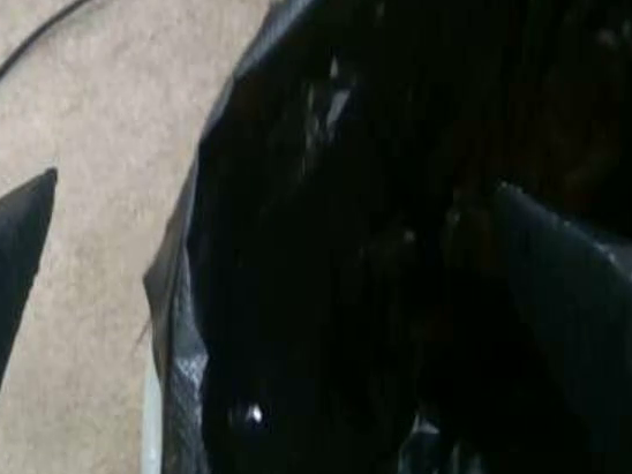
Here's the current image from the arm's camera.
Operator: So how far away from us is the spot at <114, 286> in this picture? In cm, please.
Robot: Approx. 40.5 cm
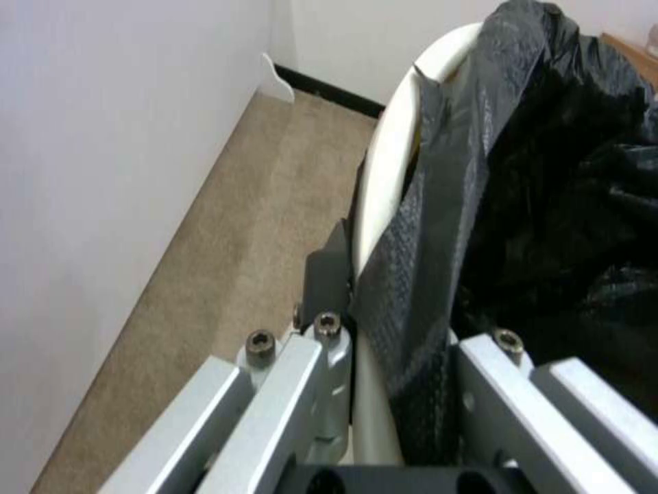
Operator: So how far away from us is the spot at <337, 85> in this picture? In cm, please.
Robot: Approx. 122.1 cm
